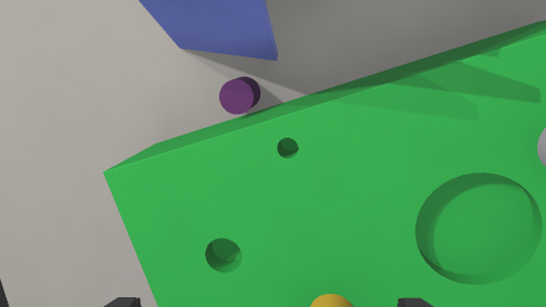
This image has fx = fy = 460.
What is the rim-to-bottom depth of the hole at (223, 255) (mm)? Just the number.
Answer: 12
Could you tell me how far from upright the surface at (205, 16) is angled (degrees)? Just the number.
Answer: 20
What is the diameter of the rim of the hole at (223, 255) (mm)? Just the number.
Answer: 18
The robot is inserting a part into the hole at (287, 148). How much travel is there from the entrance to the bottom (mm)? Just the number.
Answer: 15
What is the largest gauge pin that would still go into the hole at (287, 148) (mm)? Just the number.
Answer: 9
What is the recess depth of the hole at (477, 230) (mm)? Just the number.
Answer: 9
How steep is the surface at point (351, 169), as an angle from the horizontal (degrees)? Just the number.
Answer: 0
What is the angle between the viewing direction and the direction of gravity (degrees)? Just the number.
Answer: 15
